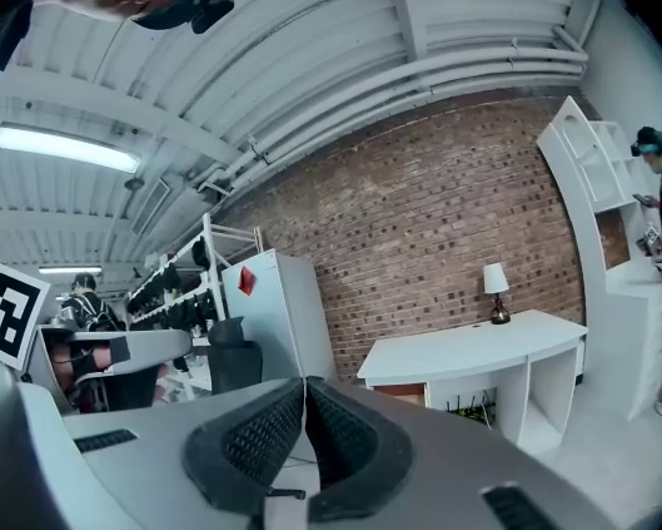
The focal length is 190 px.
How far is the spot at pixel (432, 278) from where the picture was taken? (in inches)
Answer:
51.6
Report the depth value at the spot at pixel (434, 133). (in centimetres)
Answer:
133.1
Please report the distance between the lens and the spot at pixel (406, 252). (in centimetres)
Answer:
139.1
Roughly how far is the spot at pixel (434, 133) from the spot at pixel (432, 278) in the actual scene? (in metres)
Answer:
1.197
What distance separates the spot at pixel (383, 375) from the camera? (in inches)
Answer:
33.7
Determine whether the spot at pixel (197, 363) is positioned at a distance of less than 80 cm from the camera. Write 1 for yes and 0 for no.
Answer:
0
